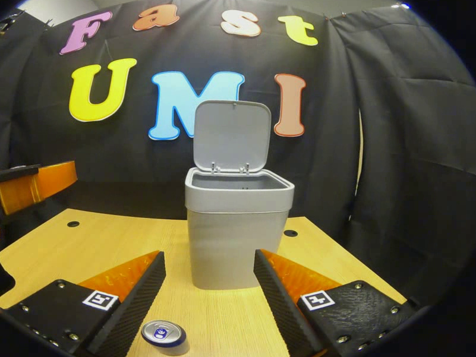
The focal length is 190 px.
What does the lid located at <231, 123> measure across?
My estimate is 0.189 metres.
